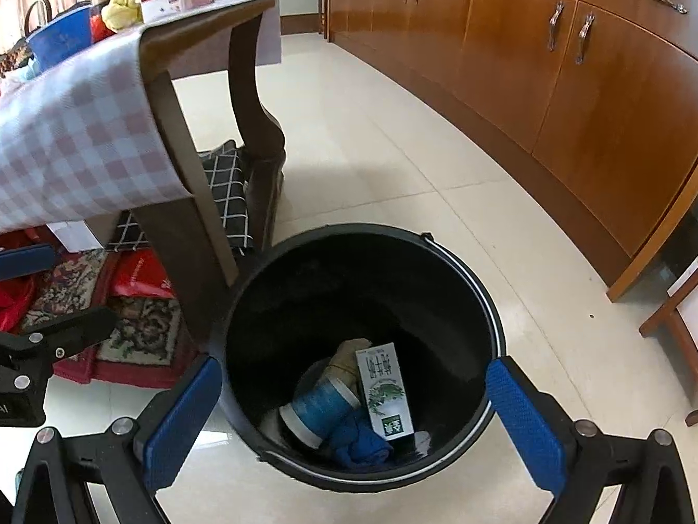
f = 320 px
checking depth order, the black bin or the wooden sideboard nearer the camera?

It's the black bin.

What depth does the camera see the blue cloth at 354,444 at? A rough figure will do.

It's 35 centimetres away.

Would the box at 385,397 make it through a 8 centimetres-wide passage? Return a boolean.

True

